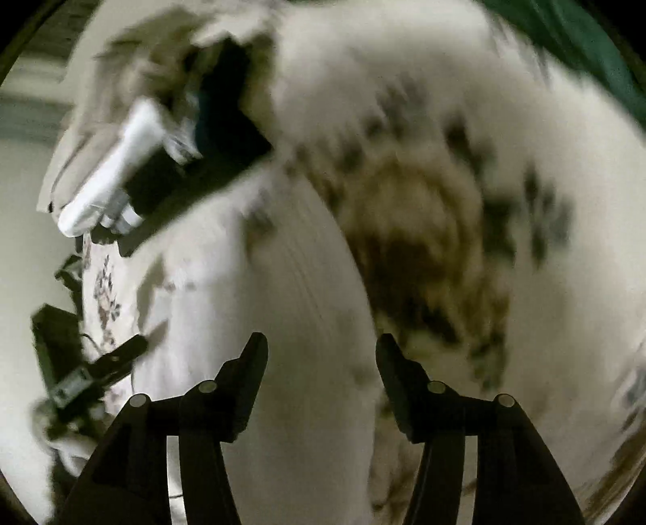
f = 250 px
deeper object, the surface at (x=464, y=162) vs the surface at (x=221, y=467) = surface at (x=464, y=162)
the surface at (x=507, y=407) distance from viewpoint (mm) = 57
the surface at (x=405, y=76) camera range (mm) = 141
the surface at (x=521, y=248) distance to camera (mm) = 118
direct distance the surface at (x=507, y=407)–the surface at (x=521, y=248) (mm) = 107
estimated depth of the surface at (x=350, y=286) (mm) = 171
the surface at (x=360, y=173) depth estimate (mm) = 166
